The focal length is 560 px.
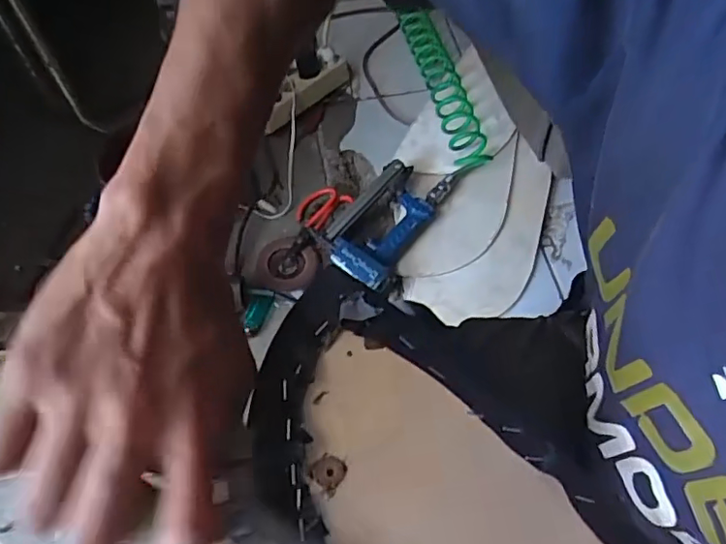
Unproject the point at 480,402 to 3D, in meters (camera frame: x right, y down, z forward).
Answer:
(0.065, 0.072, 0.307)

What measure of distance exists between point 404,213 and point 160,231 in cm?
65.0

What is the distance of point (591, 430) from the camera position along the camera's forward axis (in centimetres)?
35.4

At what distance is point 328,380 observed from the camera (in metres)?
0.289

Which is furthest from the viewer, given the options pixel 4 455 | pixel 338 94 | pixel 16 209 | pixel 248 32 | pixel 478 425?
pixel 16 209

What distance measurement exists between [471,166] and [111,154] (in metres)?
0.554

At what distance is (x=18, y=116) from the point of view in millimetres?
1029

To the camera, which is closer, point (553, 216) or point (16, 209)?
point (553, 216)

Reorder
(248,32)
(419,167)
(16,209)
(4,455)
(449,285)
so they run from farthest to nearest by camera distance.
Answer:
(16,209) → (419,167) → (449,285) → (248,32) → (4,455)

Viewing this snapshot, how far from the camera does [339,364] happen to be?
29.5cm

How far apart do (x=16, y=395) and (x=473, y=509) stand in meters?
0.215

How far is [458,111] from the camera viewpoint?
35.59 inches

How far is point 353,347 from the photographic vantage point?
30.0 centimetres

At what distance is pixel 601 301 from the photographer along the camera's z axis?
0.340 m

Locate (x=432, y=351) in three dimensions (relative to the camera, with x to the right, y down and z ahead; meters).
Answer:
(0.040, 0.045, 0.317)

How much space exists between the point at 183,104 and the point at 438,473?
21.9 centimetres

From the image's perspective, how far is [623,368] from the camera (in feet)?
0.999

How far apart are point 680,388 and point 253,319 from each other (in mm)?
609

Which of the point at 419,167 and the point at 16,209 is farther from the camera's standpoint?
the point at 16,209

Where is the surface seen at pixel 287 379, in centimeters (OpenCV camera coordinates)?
(-3.8, 5.5, 28.4)

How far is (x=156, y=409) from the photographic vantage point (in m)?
0.221

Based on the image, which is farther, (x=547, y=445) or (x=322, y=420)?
(x=547, y=445)

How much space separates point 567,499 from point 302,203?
0.676 m
